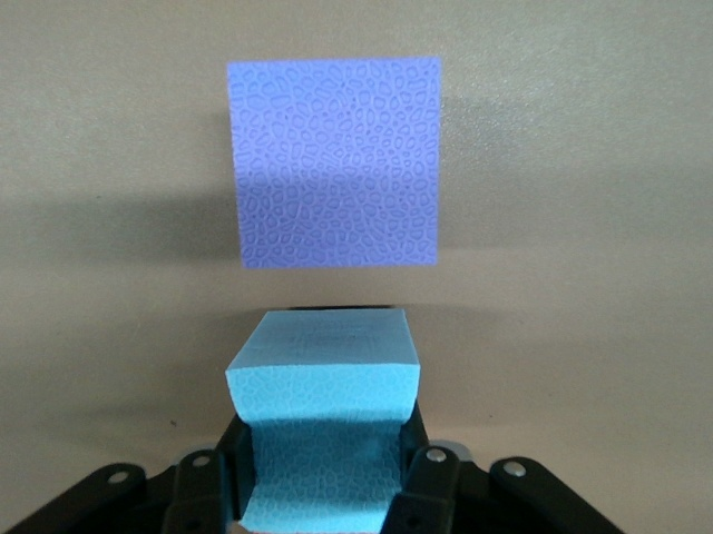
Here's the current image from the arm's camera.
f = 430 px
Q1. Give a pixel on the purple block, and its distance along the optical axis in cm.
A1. <334, 161>, 13.3 centimeters

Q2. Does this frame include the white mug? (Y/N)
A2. N

